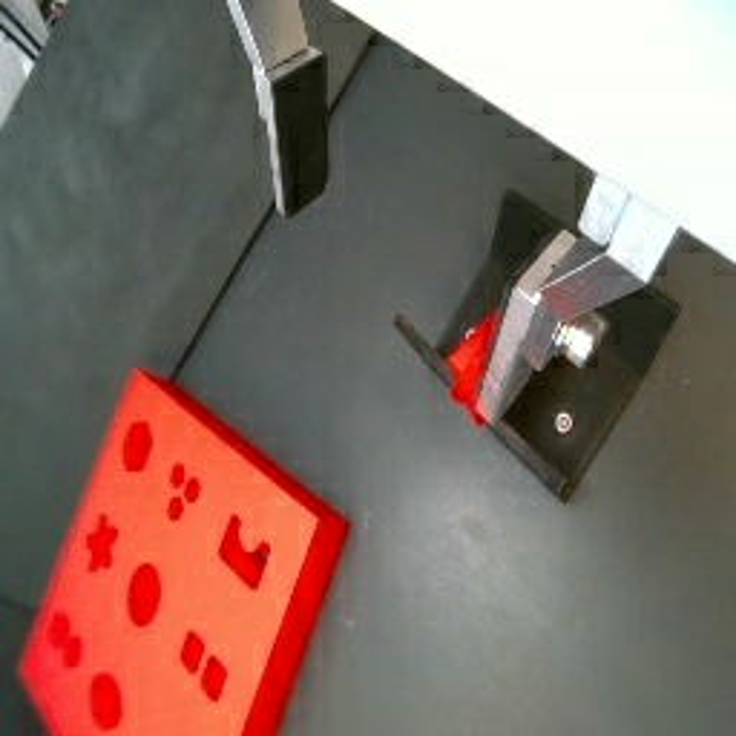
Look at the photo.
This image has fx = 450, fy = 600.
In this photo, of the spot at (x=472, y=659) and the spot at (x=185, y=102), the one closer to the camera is the spot at (x=472, y=659).
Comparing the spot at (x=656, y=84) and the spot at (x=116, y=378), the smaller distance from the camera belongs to the spot at (x=656, y=84).
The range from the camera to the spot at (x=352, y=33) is 42.4 centimetres.
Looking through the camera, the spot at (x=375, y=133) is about 41.4 centimetres away.
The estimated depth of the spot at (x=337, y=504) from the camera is 35.7 centimetres.
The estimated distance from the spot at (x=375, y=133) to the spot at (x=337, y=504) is 25.2 centimetres.
